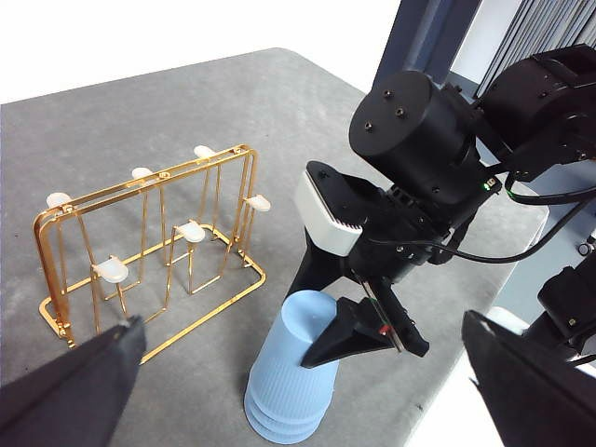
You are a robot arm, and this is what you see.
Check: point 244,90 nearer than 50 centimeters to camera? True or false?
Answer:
false
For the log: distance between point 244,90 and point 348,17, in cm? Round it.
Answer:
Straight line: 62 centimeters.
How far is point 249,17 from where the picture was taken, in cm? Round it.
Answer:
Looks like 104 centimeters.
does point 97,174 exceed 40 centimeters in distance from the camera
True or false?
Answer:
true
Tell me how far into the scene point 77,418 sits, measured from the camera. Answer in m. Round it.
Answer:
It's 0.09 meters away.
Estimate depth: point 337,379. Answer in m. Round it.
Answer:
0.49 meters or so.
